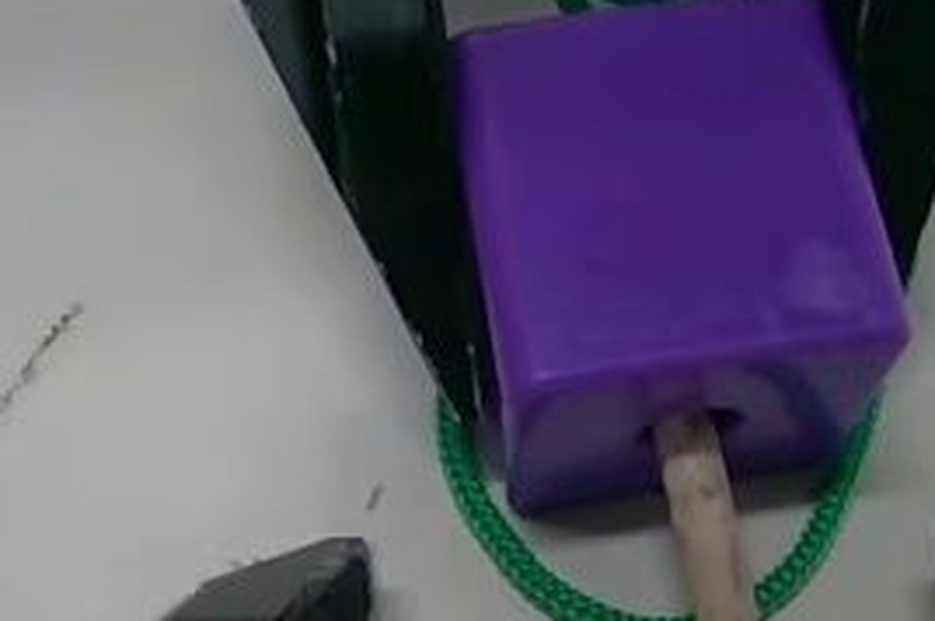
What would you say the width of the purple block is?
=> approx. 0.028 m
